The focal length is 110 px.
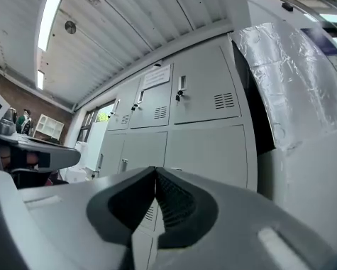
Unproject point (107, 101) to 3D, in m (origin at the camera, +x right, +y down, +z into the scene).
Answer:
(-1.674, -0.884, 2.547)

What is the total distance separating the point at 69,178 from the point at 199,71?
205.1 cm

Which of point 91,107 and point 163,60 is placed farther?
point 91,107

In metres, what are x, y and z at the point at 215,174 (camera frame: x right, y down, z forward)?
(0.145, 0.125, 0.324)

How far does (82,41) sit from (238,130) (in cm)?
240.9

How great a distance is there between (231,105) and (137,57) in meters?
1.90

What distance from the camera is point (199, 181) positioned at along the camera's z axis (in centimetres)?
8.4

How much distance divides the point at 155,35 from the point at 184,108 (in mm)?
1520

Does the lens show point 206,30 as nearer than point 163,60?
Yes

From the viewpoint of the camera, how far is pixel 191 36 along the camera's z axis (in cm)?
104.4

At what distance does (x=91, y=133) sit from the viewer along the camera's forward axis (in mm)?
2591

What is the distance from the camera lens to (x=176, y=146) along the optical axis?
0.42 m

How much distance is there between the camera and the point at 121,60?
5.156ft

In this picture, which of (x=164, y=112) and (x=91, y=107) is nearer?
(x=164, y=112)

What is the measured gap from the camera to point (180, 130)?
428 mm

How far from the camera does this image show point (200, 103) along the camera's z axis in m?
0.41

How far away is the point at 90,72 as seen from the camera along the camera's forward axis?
1.83m
